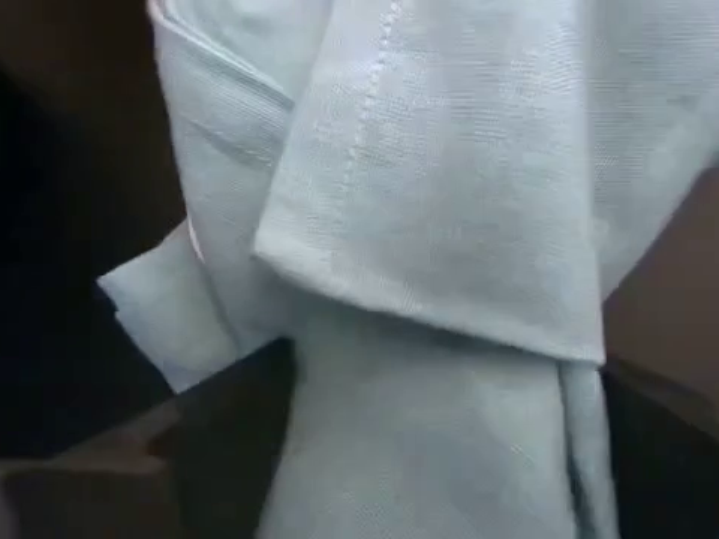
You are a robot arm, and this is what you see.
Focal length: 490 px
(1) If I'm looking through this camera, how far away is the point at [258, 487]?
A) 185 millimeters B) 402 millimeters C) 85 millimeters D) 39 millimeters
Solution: C
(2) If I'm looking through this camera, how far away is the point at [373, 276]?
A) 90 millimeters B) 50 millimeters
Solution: A
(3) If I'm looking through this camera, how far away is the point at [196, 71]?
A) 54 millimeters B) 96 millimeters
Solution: B
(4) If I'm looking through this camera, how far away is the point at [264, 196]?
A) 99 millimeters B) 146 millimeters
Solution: A
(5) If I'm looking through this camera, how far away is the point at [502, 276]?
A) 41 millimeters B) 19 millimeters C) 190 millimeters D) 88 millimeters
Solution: D
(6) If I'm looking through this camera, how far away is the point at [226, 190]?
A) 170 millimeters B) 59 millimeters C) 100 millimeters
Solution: C
